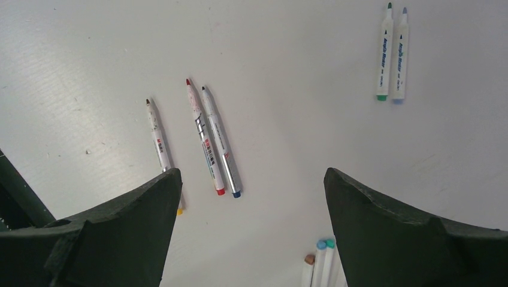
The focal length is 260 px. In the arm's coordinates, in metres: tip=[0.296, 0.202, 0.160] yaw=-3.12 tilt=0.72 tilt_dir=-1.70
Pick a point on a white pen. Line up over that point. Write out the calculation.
White pen: at (224, 153)
Where the gripper would land: (236, 134)
Error right in the image ≈ -0.013 m
Error up in the image ≈ -0.020 m
Image right, in the arm's axes = (cos(yaw), sin(yaw)) = (cos(-3.12), sin(-3.12)) = (-1.000, -0.022)
Image up, in the arm's axes = (-sin(yaw), cos(yaw)) = (0.022, -1.000)
Move = error right × image right + error up × image up = -0.013 × (-1.000, -0.022) + (-0.020) × (0.022, -1.000) = (0.013, 0.020) m
Goal = tip + move = (0.296, 0.202) + (0.013, 0.020) = (0.309, 0.222) m
Length of the move = √(0.013² + 0.020²) = 0.024 m
Lined up already (within 0.02 m)? 0.024 ≥ 0.02, so no
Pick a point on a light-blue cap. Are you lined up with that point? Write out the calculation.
Light-blue cap: at (321, 244)
Where the gripper would land: (236, 134)
Error right in the image ≈ 0.109 m
Error up in the image ≈ -0.146 m
Image right, in the arm's axes = (cos(yaw), sin(yaw)) = (cos(-3.12), sin(-3.12)) = (-1.000, -0.022)
Image up, in the arm's axes = (-sin(yaw), cos(yaw)) = (0.022, -1.000)
Move = error right × image right + error up × image up = 0.109 × (-1.000, -0.022) + (-0.146) × (0.022, -1.000) = (-0.112, 0.144) m
Goal = tip + move = (0.296, 0.202) + (-0.112, 0.144) = (0.184, 0.346) m
Length of the move = √((-0.112)² + 0.144²) = 0.182 m
Lined up (within 0.02 m)? 0.182 ≥ 0.02, so no
